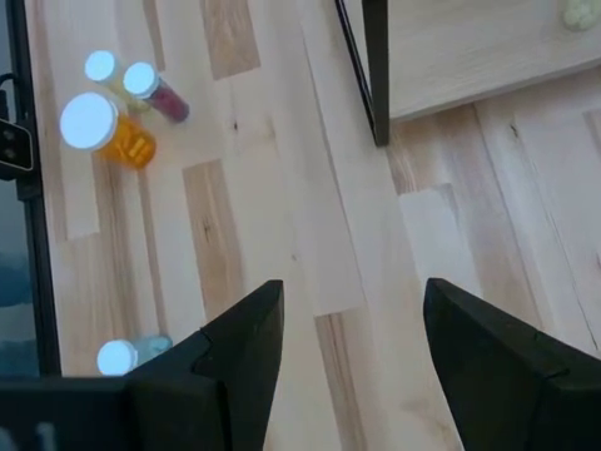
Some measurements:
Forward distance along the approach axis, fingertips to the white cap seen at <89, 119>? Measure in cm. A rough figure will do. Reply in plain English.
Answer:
22 centimetres in the pointing direction.
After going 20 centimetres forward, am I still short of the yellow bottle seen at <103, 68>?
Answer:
yes
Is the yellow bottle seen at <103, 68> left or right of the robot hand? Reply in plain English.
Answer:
Left, that's it.
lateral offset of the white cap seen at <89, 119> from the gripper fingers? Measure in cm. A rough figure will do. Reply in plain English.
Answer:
19 centimetres left to line up with the white cap seen at <89, 119>.
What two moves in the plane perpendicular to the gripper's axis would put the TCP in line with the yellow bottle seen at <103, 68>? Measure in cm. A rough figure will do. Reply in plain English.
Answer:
In the gripper's frame, pointing the fingers straight at the yellow bottle seen at <103, 68> calls for a shift of 18 centimetres left and 6 centimetres up.
